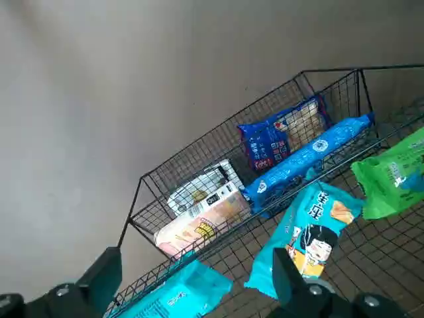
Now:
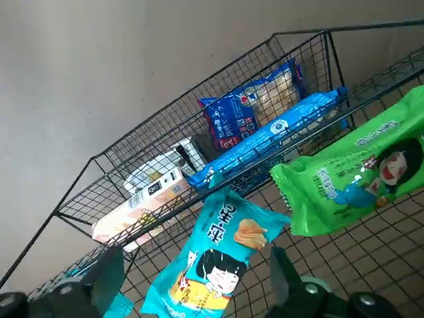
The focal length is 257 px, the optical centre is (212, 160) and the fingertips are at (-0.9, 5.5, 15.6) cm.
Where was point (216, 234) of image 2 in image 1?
[317, 212]
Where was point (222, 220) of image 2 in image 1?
[320, 201]
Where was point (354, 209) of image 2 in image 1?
[416, 193]
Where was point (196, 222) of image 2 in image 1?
[299, 205]
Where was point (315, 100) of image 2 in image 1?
[348, 123]
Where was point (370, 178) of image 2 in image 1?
out of view
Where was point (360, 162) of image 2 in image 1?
[420, 157]
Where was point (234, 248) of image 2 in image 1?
[331, 222]
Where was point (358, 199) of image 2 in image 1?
[418, 185]
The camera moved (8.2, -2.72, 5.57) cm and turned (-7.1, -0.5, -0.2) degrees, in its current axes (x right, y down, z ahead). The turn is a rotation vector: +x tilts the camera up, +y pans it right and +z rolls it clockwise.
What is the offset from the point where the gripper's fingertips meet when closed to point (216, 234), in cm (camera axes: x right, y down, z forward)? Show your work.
In image 1: (317, 212)
Lens distortion: small
With the camera's turn undone = (317, 212) rotated by (7.1, 0.5, 0.2) degrees = (318, 180)
Parallax in x = 318 − 216 = 102 px
Pixels from centre = 318 − 212 = 106 px
Depth = (focal length × move right − pixels from centre × move ahead) ÷ parallax = (257 × 8.2 − 106 × 5.57) ÷ 102 = (2107.4 − 590.42) ÷ 102 = 1516.98 ÷ 102 = 14.9 cm
Right of the camera = (x − centre x) × depth ÷ focal length = (216 − 212) × 14.9 ÷ 257 = 0.2 cm
Down from the camera = (y − centre y) × depth ÷ focal length = (234 − 160) × 14.9 ÷ 257 = 4.3 cm
From the fingertips = (right, down, depth) − fingertips = (0.2, 4.3, 14.9) − (-0.9, 5.5, 15.6) = (1.1, -1.2, -0.7) cm
Between the fingers? maybe
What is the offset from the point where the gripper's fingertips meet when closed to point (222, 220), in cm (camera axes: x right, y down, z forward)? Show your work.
In image 1: (320, 201)
Lens distortion: small
With the camera's turn undone = (320, 201) rotated by (7.1, 0.5, 0.2) degrees = (321, 169)
Parallax in x = 321 − 222 = 99 px
Pixels from centre = 321 − 212 = 109 px
Depth = (focal length × move right − pixels from centre × move ahead) ÷ parallax = (257 × 8.2 − 109 × 5.57) ÷ 99 = (2107.4 − 607.13) ÷ 99 = 1500.27 ÷ 99 = 15.2 cm
Right of the camera = (x − centre x) × depth ÷ focal length = (222 − 212) × 15.2 ÷ 257 = 0.6 cm
Down from the camera = (y − centre y) × depth ÷ focal length = (220 − 160) × 15.2 ÷ 257 = 3.5 cm
From the fingertips = (right, down, depth) − fingertips = (0.6, 3.5, 15.2) − (-0.9, 5.5, 15.6) = (1.5, -2.0, -0.4) cm
Between the fingers? no
